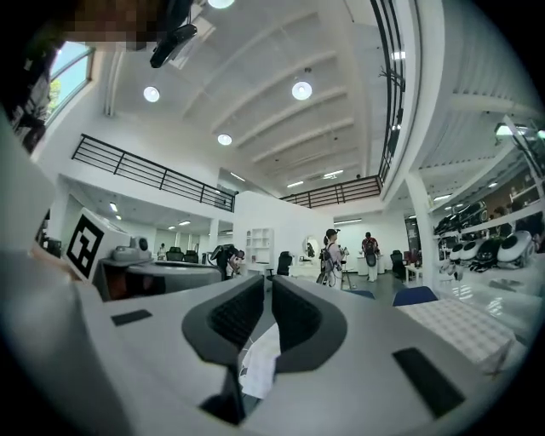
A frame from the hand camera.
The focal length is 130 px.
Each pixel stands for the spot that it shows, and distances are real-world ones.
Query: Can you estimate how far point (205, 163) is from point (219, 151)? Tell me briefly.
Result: Somewhere around 0.94 m.
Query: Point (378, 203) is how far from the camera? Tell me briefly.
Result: The depth is 3.63 m.
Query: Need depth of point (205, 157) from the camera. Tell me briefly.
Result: The depth is 4.58 m.
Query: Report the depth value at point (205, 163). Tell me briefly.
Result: About 4.58 m from the camera.
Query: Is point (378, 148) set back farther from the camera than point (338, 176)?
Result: no
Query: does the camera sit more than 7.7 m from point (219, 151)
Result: no
